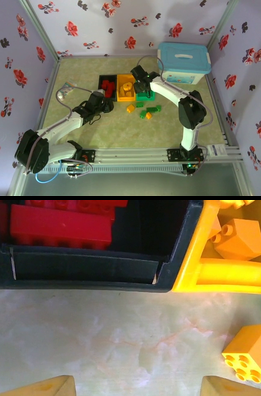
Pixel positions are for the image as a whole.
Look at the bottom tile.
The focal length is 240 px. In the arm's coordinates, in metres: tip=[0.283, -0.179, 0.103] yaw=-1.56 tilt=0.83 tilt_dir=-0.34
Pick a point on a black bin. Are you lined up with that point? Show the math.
Black bin: pixel (81, 270)
Where the gripper would land if it went straight down: (96, 366)
Offset right in the image ≈ -0.020 m
Offset up in the image ≈ 0.059 m
Image right, in the arm's axes = (cos(yaw), sin(yaw)) = (cos(-1.56), sin(-1.56)) = (0.011, -1.000)
Image up, in the arm's axes = (-sin(yaw), cos(yaw)) = (1.000, 0.011)
Move = offset right × image right + offset up × image up = -0.020 × (0.011, -1.000) + 0.059 × (1.000, 0.011) = (0.059, 0.021) m
Goal = tip + move = (0.283, -0.179) + (0.059, 0.021) = (0.342, -0.158) m
Distance to move = √(0.059² + 0.021²) = 0.063 m
Lined up (within 0.02 m)? 0.063 ≥ 0.02, so no
